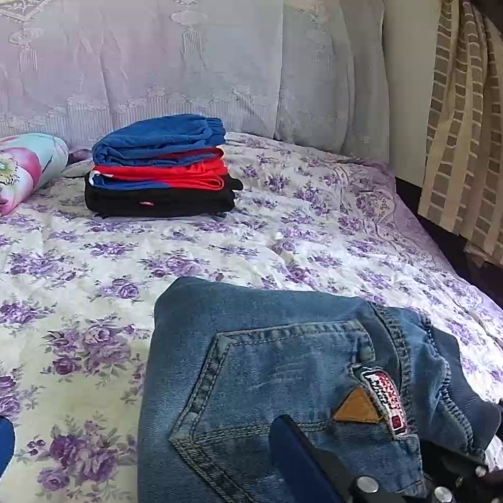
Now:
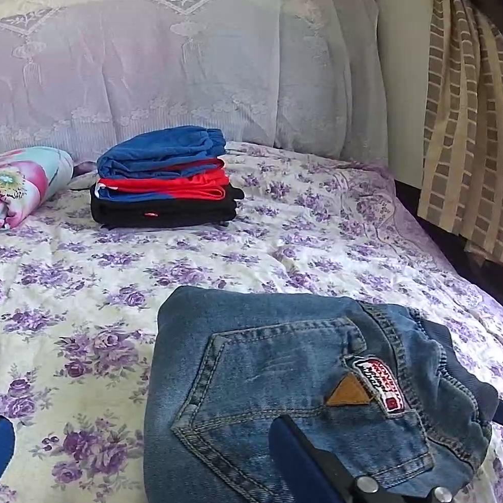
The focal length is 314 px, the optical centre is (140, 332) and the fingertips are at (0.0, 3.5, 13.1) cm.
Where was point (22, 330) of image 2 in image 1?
[9, 323]
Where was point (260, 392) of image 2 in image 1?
[266, 402]
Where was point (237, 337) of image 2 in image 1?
[243, 338]
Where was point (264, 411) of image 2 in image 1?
[271, 424]
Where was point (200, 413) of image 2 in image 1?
[201, 423]
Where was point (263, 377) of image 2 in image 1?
[270, 385]
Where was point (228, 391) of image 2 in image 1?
[231, 399]
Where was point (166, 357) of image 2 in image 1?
[164, 357]
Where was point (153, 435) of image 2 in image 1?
[148, 445]
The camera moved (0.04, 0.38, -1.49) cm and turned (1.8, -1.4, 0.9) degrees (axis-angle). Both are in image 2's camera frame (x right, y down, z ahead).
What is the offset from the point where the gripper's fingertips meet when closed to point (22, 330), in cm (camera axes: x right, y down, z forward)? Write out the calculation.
Same point in image 1: (9, 323)
Lens distortion: small
With the camera's turn undone = (9, 323) rotated by (-1.8, 1.4, -0.9) degrees = (18, 335)
Disparity in y = 335 - 330 = 5 px, too small to triangulate
Depth by eye ~ 27.5 cm
Right of the camera ~ -10.9 cm
Down from the camera ~ -0.2 cm
From the fingertips = (right, down, depth) - fingertips = (-10.9, -0.2, 27.5) - (0.0, 3.5, 13.1) = (-10.9, -3.7, 14.4) cm
Would the fingertips close on that exact spot? no
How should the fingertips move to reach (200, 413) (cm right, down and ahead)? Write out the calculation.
Same point in image 1: (201, 423)
Lens distortion: small
With the camera's turn undone = (201, 423) rotated by (-1.8, 1.4, -0.9) degrees = (211, 433)
Disparity in y = 433 - 413 = 20 px
Pixels from centre = 433 - 332 = 101 px
Depth = (focal length * move down - pixels from centre * move ahead) / disparity = (314 * 0.38 - 101 * (-1.49)) / 20 = (119.32 - (-150.49)) / 20 = 269.81 / 20 = 13.5 cm
Right of the camera = (x - centre x) * depth / focal length = (200 - 140) * 13.5 / 314 = 2.6 cm
Down from the camera = (y - centre y) * depth / focal length = (413 - 332) * 13.5 / 314 = 3.5 cm
From the fingertips = (right, down, depth) - fingertips = (2.6, 3.5, 13.5) - (0.0, 3.5, 13.1) = (2.6, 0.0, 0.4) cm
Would the fingertips close on that exact spot? maybe
